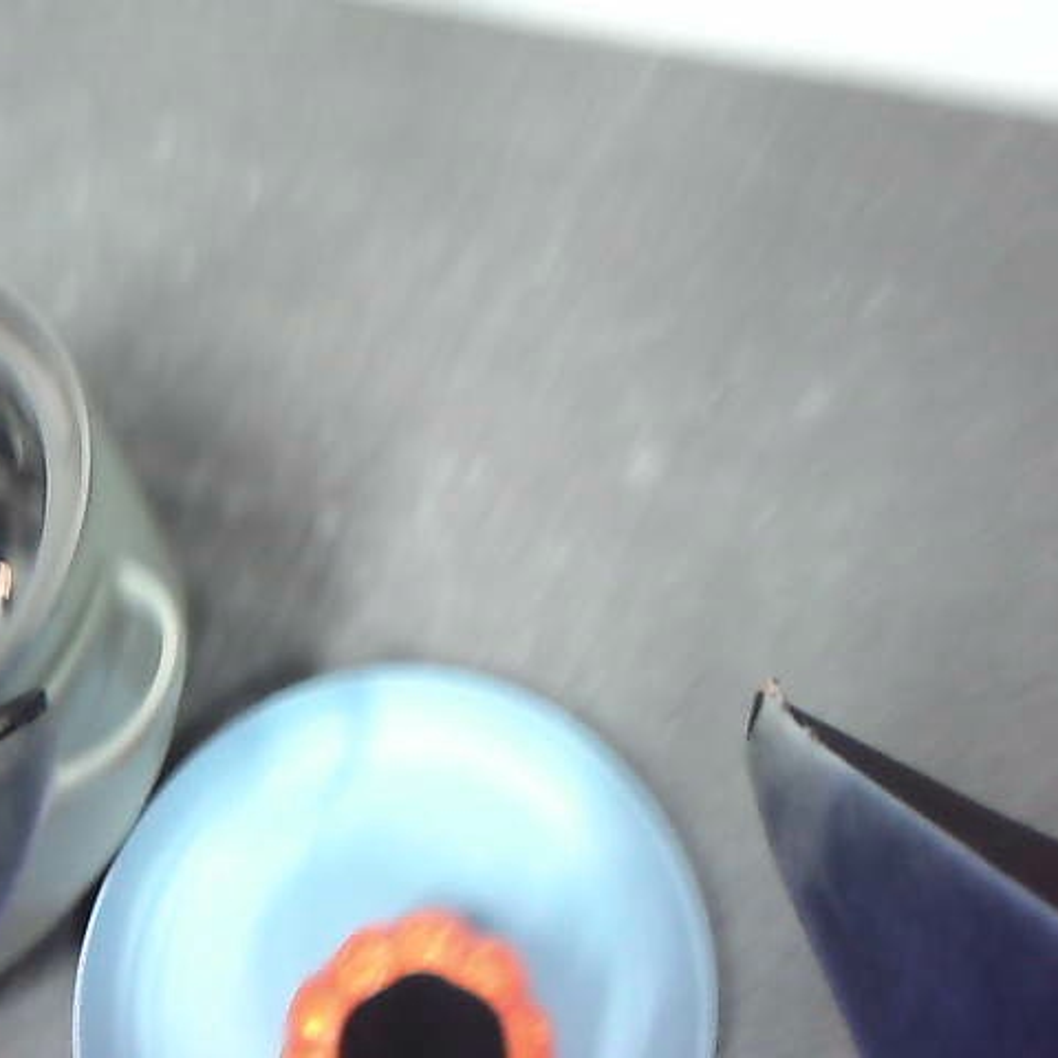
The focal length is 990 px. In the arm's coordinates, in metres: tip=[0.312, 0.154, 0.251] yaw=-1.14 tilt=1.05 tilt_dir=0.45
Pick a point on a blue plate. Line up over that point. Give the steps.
Blue plate: at (389, 814)
Where the gripper would land: (413, 1032)
Gap right in the image ≈ -0.009 m
Gap up in the image ≈ 0.082 m
Image right, in the arm's axes = (cos(yaw), sin(yaw)) = (cos(-1.14), sin(-1.14)) = (0.418, -0.909)
Image up, in the arm's axes = (-sin(yaw), cos(yaw)) = (0.909, 0.418)
Move = gap right × image right + gap up × image up = -0.009 × (0.418, -0.909) + 0.082 × (0.909, 0.418) = (0.071, 0.042) m
Target = tip + move = (0.312, 0.154) + (0.071, 0.042) = (0.383, 0.196) m
Length of the move = √(0.071² + 0.042²) = 0.082 m
Already lined up (within 0.02 m)? 0.082 ≥ 0.02, so no
